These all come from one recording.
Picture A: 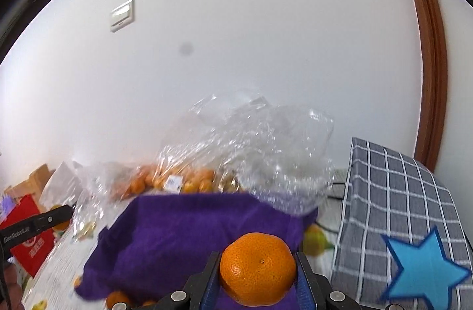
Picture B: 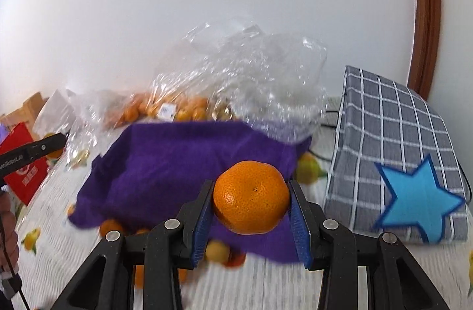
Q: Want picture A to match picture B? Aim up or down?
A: down
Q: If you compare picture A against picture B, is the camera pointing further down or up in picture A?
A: up
